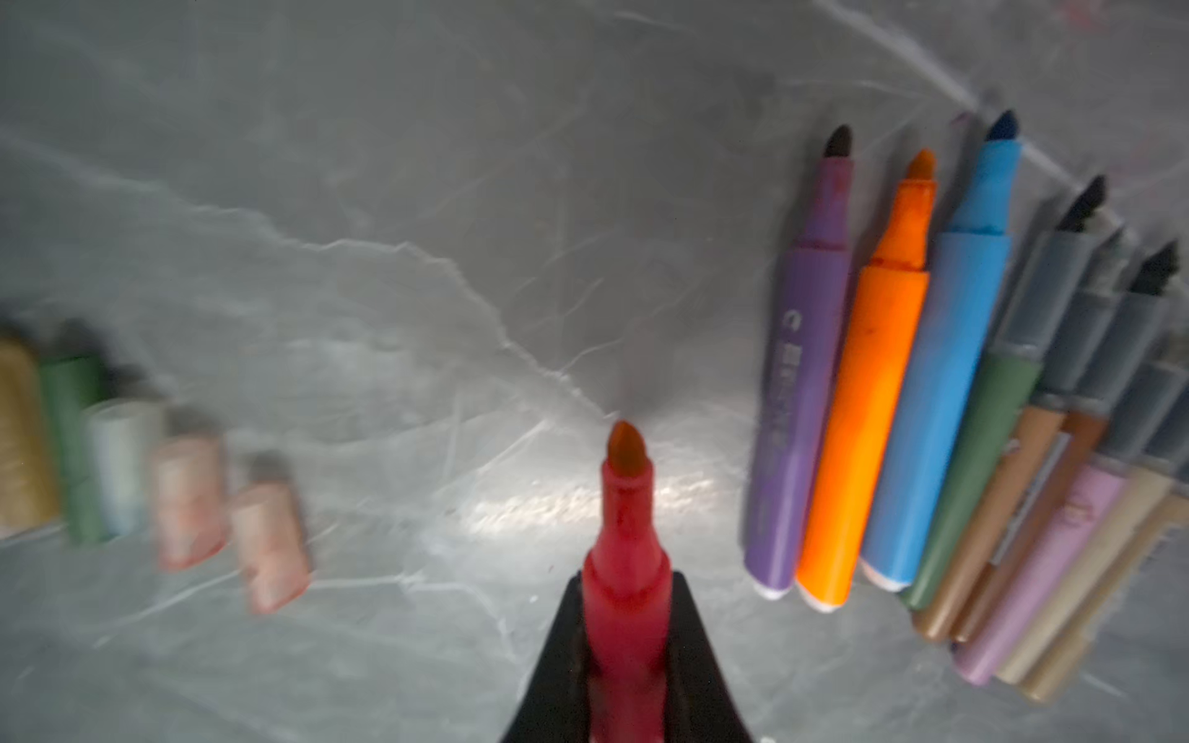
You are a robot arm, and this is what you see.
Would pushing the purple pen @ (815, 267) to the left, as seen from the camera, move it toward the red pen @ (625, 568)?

Yes.

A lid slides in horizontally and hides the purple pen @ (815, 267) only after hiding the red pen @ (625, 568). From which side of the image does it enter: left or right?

Left.

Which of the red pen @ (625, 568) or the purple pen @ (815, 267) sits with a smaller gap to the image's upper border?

The purple pen.

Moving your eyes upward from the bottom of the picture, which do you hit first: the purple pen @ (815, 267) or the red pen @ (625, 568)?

The red pen.

